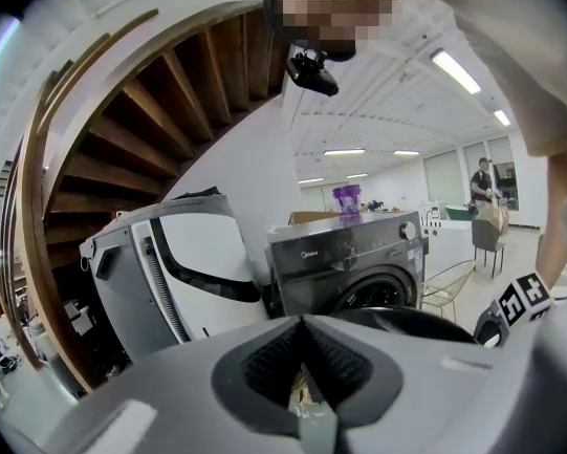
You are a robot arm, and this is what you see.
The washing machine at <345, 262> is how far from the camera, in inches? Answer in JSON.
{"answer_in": 17.4}
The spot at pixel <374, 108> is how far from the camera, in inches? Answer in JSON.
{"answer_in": 85.9}
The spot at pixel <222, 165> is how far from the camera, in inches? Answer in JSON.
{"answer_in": 66.3}
